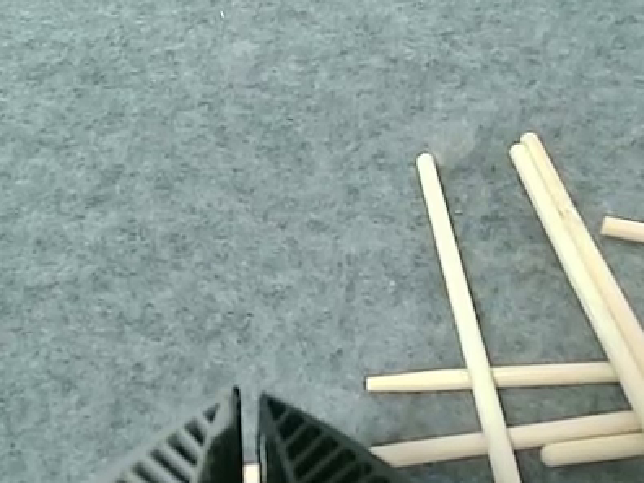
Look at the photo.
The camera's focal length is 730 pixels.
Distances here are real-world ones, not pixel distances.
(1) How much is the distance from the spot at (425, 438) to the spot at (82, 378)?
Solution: Approximately 88 mm.
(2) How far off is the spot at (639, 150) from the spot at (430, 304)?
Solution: Approximately 84 mm.
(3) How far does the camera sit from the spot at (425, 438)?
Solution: Approximately 173 mm.
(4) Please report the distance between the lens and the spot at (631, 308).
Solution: Approximately 193 mm.
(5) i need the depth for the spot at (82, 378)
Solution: Approximately 185 mm.
